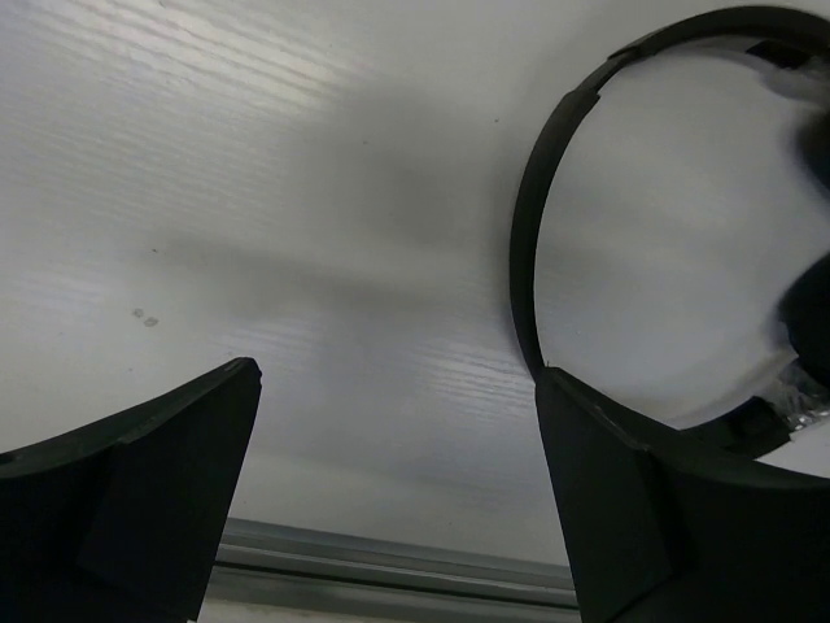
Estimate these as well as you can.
Which half of the picture would contain the ear cup at (806, 305), right or left, after a flip that keeps the left and right edges where they are?
right

Measuring x from the photo's centre, increasing to the right, is the black headphones at (794, 35)'s horizontal error positive or negative?
positive

Once the picture is rotated 180 degrees, which would have the larger top-origin y pixel value, the black headphones at (794, 35) or the ear cup at (806, 305)?
the black headphones

In a y-up frame laid over the photo, is the y component of the offset vector from the black headphones at (794, 35) toward the ear cup at (806, 305) negative or positive?
negative

